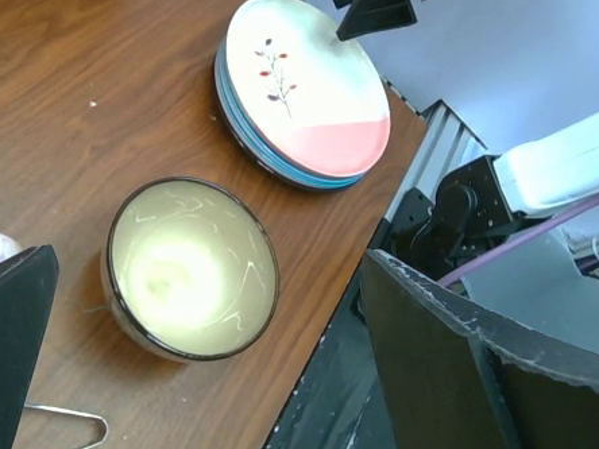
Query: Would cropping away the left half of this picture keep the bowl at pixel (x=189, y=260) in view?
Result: No.
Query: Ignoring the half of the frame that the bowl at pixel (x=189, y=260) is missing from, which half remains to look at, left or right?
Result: Left.
